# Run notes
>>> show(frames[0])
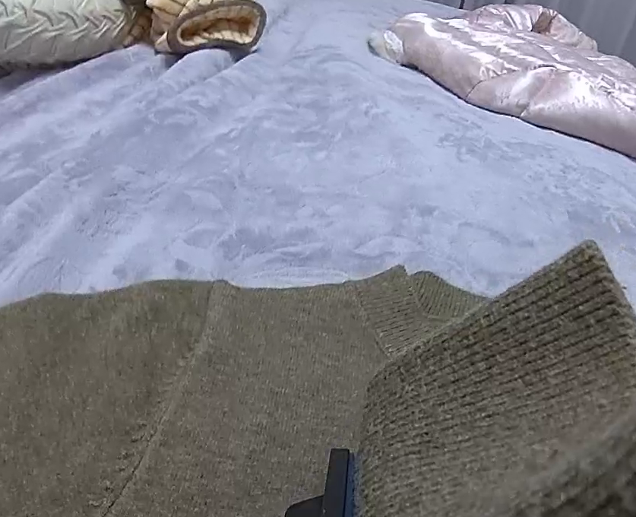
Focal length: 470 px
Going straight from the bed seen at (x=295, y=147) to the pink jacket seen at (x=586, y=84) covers 39.8 cm.
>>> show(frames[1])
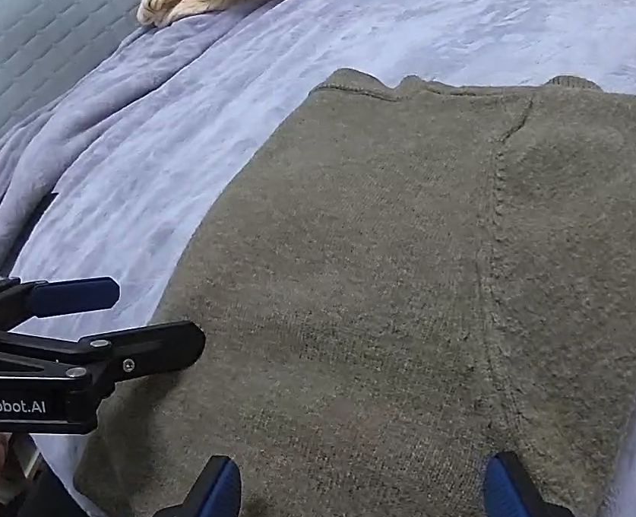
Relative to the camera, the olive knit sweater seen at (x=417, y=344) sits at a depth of 13.2 cm.
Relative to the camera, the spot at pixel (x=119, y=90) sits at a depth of 80.1 cm.
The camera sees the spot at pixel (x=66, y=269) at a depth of 42.8 cm.
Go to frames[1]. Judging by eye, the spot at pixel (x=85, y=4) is 109.8 cm from the camera.
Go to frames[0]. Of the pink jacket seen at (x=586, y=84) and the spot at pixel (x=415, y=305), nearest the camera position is the spot at pixel (x=415, y=305).
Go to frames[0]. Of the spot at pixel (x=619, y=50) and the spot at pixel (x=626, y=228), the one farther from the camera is the spot at pixel (x=619, y=50).
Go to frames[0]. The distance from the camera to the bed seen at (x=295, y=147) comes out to 36.8 cm.
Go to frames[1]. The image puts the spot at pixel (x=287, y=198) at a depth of 20.9 cm.
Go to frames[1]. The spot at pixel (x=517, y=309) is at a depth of 12.2 cm.
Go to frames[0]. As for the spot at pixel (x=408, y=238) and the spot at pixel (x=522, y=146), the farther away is the spot at pixel (x=522, y=146).
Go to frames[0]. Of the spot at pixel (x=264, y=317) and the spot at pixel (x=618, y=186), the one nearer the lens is the spot at pixel (x=264, y=317).
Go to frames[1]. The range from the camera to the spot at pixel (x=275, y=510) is 12.1 cm.
